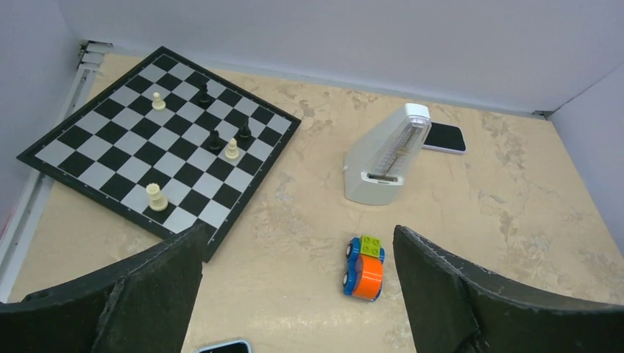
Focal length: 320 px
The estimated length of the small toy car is 9.7 cm.
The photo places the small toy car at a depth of 46.2 cm.
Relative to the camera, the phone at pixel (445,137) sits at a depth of 71.5 cm.
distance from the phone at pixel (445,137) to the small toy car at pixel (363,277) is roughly 41.4 cm
